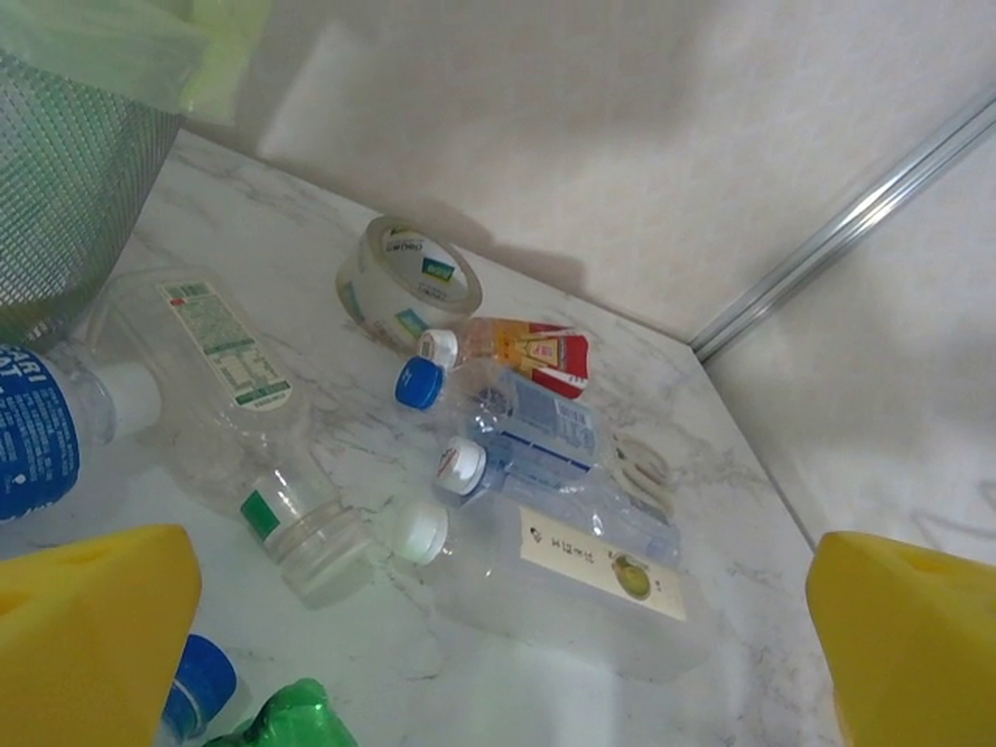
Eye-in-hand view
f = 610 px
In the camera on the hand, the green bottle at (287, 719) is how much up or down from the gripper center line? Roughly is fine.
Down: 5 inches
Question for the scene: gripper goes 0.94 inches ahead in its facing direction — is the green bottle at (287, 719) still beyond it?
Yes
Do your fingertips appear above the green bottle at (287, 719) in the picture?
Yes
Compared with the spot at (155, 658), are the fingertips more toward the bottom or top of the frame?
Top
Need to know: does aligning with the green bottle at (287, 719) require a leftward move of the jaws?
Yes
